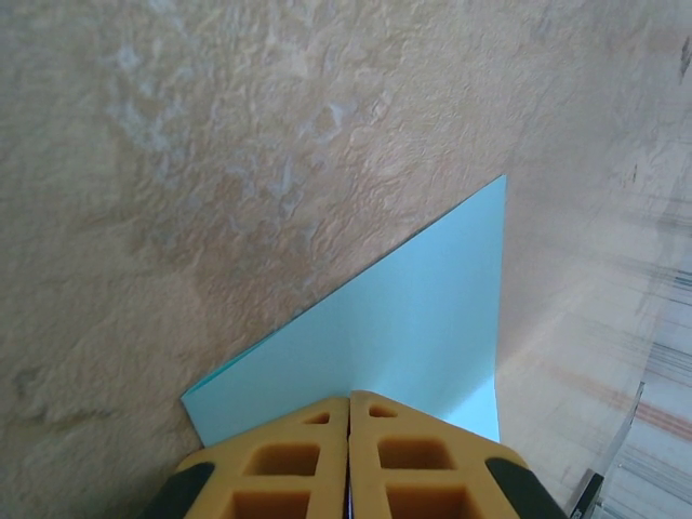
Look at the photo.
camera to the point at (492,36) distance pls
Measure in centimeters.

9.4

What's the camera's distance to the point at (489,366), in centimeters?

15.0

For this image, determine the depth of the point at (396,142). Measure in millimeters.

81

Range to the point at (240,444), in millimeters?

69

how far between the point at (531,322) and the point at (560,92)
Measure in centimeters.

8.8

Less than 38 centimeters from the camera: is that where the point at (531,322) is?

Yep.

